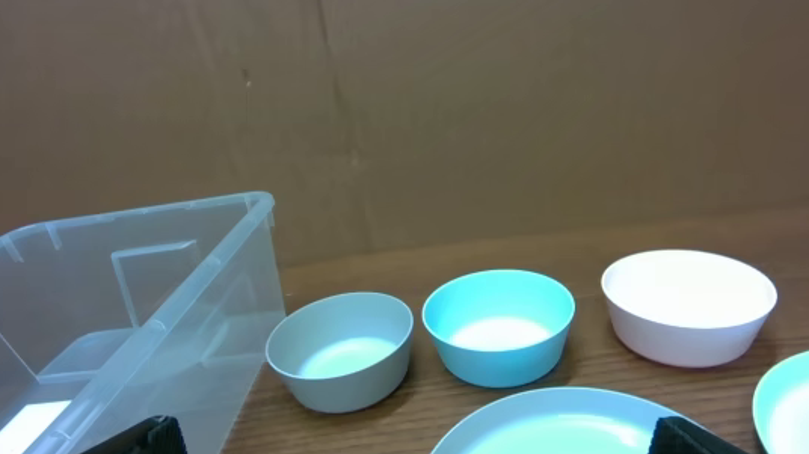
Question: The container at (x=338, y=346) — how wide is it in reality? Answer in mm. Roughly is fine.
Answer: 114 millimetres

